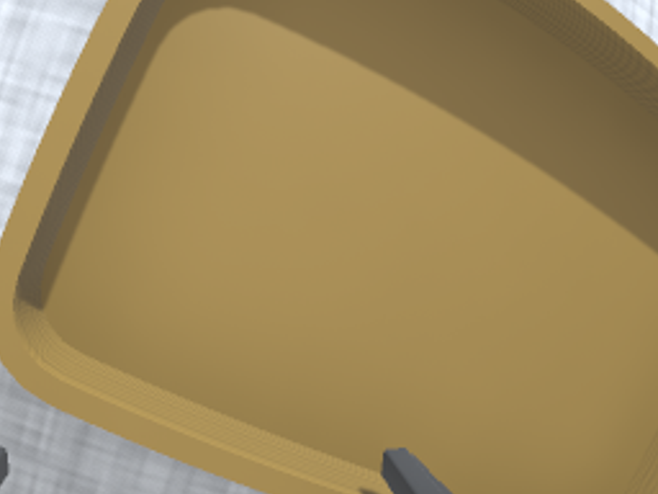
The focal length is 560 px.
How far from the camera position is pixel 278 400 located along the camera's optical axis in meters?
0.16

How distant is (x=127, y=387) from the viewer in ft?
0.47

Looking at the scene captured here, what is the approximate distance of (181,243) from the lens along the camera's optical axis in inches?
5.98

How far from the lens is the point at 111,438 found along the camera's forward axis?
0.15 m

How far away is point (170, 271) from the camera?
0.15 meters

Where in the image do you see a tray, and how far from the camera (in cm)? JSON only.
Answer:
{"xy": [386, 214], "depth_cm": 16.5}

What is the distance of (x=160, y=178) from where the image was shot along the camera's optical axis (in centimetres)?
14.9

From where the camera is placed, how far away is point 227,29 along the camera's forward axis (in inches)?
5.90

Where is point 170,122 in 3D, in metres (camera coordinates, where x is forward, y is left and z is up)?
(0.149, 0.043, 0.035)

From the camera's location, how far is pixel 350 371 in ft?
0.55

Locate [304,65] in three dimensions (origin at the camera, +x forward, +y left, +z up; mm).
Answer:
(156, 6, 52)
